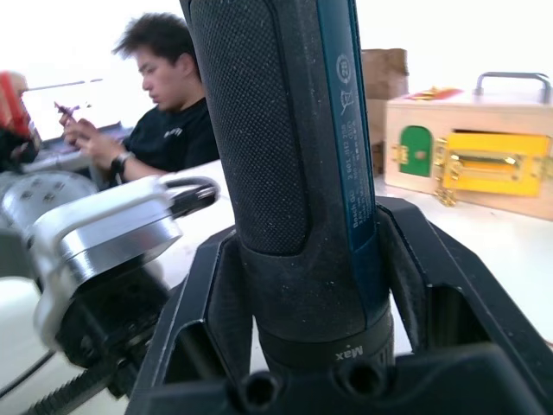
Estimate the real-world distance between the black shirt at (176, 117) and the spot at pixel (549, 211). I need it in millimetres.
954 millimetres
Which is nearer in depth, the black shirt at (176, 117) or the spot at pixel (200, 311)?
the spot at pixel (200, 311)
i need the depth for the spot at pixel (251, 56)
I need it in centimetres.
6.2 centimetres
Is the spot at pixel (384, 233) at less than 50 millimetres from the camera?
no
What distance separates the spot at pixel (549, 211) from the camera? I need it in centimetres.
37.8 centimetres
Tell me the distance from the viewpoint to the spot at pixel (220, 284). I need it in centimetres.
7.1 centimetres
